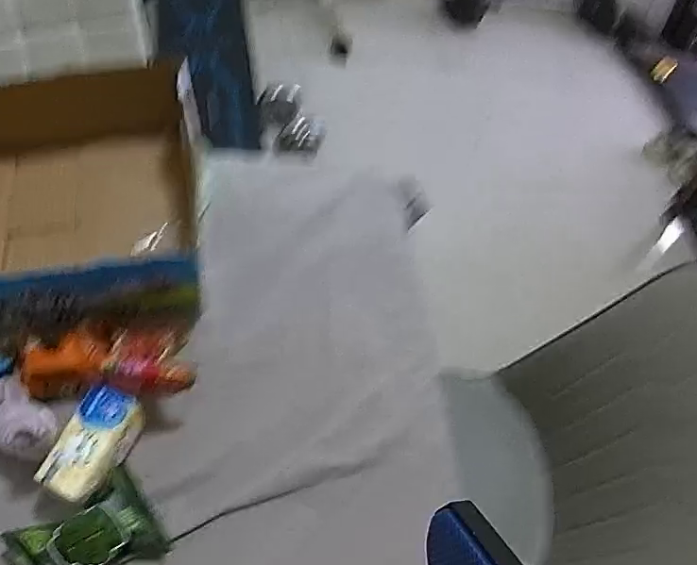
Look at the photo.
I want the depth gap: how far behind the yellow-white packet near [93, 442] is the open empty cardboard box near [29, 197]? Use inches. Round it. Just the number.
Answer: 7
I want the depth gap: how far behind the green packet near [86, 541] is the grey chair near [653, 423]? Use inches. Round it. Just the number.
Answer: 11
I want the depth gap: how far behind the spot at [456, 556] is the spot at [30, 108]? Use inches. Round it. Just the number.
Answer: 17
